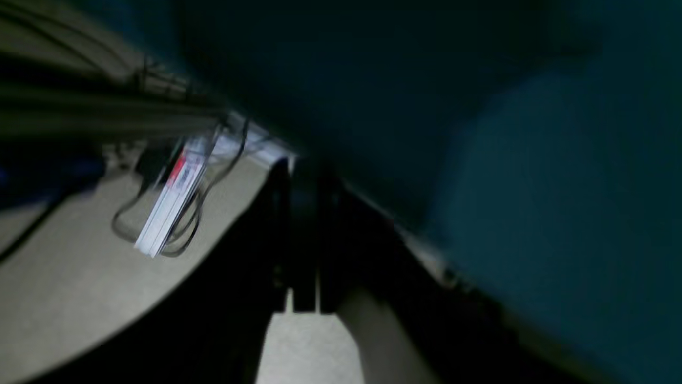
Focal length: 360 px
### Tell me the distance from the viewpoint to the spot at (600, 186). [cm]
18.3

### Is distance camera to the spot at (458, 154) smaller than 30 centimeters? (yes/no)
yes

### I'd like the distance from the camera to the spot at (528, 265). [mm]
194

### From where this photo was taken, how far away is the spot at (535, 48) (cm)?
16.8

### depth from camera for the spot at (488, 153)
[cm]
17.9

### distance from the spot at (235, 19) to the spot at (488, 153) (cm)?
13.8

